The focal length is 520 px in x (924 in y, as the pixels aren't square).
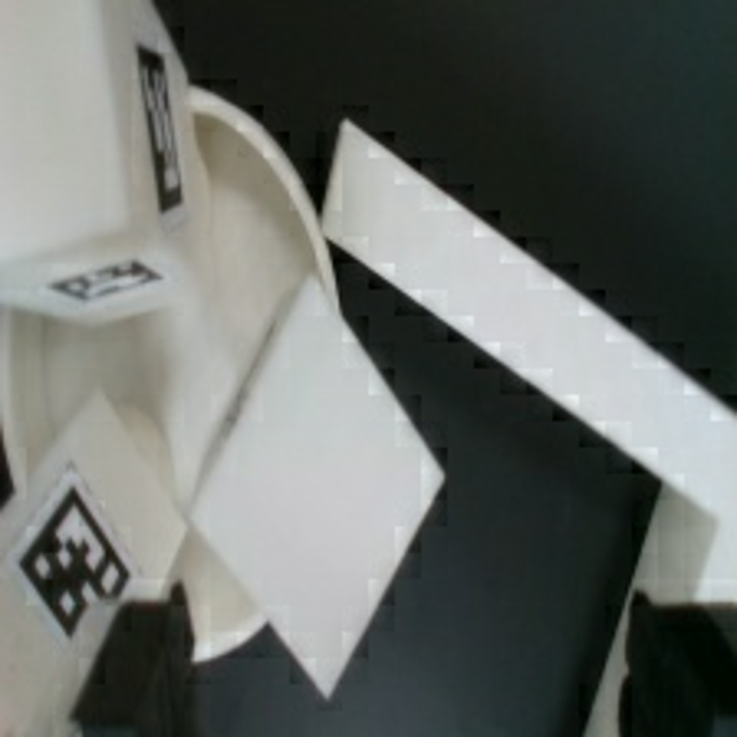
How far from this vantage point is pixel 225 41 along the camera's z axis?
0.174 metres

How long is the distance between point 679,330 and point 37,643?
21.9 cm

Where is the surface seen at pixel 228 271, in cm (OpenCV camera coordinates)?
(-4.9, -1.7, 17.4)

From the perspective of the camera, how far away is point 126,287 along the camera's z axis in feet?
0.413

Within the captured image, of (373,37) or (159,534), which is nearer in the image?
(159,534)

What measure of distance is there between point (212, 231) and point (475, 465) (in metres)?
0.109

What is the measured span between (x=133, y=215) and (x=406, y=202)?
83mm

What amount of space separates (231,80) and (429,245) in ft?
0.245

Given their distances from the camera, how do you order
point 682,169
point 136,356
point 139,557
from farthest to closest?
1. point 682,169
2. point 136,356
3. point 139,557

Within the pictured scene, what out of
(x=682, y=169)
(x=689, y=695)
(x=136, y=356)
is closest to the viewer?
(x=689, y=695)

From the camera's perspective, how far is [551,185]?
193 mm

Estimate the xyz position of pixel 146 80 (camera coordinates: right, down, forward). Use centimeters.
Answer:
(-4.7, -3.3, 10.8)

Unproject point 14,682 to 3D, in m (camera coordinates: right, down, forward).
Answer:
(-0.075, 0.038, 0.108)

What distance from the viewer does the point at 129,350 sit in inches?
6.84

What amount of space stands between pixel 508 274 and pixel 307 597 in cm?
9.2

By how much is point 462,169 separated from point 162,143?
10.8 cm

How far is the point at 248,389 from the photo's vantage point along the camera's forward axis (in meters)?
0.102

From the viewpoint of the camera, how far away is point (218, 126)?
0.153 metres

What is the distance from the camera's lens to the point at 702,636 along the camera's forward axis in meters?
0.072

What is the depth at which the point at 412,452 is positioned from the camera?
10.0cm

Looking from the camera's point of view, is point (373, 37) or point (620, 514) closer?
point (373, 37)

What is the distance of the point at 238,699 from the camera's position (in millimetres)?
204

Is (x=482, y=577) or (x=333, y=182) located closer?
(x=333, y=182)
